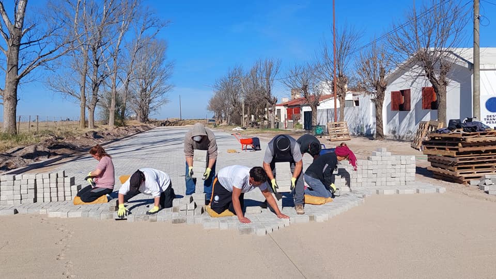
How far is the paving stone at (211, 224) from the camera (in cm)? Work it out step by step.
Edges: (202, 223), (218, 223)
Actual span ≈ 25.6 cm
Span in pixels = 218 − 202 = 16 px
Focal length ≈ 390 px
Distance from the camera = focal length × actual span ÷ span in pixels = 390 × 25.6 ÷ 16 = 624.0 cm
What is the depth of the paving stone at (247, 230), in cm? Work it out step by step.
Edges: (238, 230), (255, 230)
Actual span ≈ 25.4 cm
Span in pixels = 255 − 238 = 17 px
Distance from the camera = focal length × actual span ÷ span in pixels = 390 × 25.4 ÷ 17 = 582.7 cm
